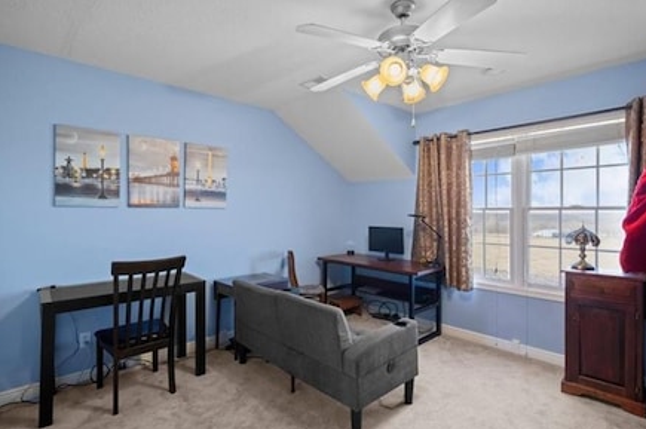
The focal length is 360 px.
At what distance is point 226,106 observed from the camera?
3781 mm

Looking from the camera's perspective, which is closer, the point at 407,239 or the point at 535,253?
the point at 535,253

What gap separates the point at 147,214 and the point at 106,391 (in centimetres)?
142

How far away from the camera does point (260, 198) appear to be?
4.10 metres

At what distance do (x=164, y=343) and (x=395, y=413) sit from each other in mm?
1722

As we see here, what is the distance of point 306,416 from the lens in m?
2.42

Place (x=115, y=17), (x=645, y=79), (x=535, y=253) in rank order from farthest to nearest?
(x=535, y=253) → (x=645, y=79) → (x=115, y=17)

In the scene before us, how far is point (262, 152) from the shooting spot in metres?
4.10

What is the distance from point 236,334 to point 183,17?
8.23ft

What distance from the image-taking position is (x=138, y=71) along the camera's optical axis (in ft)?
10.1

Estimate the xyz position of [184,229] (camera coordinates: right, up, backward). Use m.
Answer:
(-1.32, -0.14, -3.51)

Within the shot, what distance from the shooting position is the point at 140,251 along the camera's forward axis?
3242 millimetres

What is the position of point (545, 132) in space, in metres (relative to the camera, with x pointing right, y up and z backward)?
(2.08, 0.77, -3.29)

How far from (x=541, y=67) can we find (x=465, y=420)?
9.03 feet

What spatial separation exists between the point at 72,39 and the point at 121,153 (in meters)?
0.92

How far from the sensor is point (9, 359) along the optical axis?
8.64 ft

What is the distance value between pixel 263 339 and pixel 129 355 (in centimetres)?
92

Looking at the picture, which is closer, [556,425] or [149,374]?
[556,425]

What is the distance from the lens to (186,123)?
3493 mm

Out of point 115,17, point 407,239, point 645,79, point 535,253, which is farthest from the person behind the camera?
point 407,239

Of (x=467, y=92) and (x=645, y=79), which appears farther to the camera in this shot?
(x=467, y=92)

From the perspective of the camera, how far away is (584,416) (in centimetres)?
239

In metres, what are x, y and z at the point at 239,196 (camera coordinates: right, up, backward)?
(-0.89, 0.20, -3.91)
